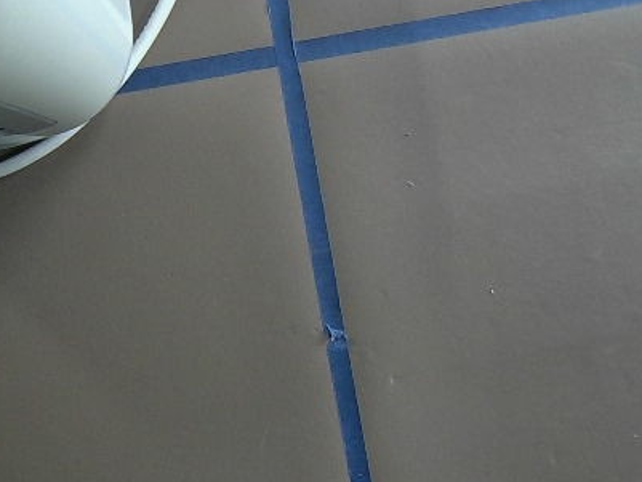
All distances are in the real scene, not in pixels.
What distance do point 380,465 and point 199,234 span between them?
0.14m

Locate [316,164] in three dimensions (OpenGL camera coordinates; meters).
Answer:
(-0.002, 0.036, -0.348)

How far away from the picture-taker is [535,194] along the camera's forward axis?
354mm

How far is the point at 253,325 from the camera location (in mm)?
350

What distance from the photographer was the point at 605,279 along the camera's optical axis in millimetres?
359

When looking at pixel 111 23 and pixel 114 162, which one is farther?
pixel 114 162

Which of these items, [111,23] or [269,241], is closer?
[111,23]

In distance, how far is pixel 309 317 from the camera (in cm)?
35.1

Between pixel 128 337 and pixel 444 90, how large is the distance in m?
0.19

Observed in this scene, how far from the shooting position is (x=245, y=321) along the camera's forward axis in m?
0.35

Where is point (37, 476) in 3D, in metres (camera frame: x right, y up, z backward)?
(-0.134, -0.111, -0.347)

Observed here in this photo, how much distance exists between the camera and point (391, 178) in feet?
1.15

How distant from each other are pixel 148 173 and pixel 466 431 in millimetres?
193

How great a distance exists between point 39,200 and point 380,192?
0.521 feet

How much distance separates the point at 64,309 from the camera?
344 mm

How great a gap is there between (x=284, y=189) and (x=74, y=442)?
0.508 feet

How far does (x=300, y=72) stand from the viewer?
1.132 ft

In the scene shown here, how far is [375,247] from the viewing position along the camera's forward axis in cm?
35.1

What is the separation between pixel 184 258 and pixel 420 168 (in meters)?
0.12

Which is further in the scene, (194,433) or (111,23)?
(194,433)

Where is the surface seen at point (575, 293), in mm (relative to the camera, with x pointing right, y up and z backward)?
(120, -25, -358)
